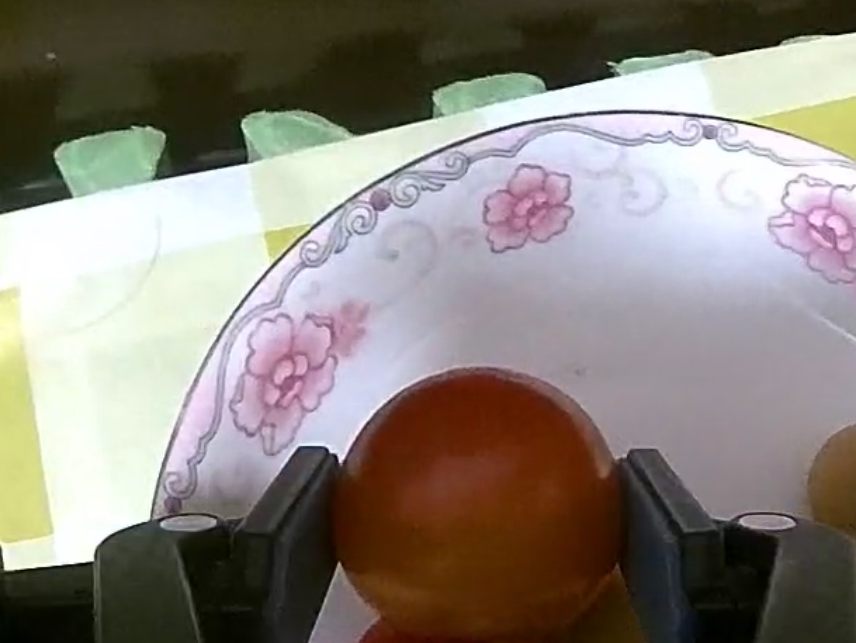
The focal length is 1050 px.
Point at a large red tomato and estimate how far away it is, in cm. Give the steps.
Pixel: (478, 518)
Endpoints: (333, 505), (619, 505)
Size in pixels = 619 - 333 = 286 px
Real size ≈ 3.8 cm
Distance from the camera = focal length * real size / size in pixels = 1050 * 3.8 / 286 = 14.0 cm
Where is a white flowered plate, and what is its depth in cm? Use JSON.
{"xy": [728, 290], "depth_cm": 21.7}
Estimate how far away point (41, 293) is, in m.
0.214
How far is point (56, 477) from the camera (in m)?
0.195
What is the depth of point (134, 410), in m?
0.204
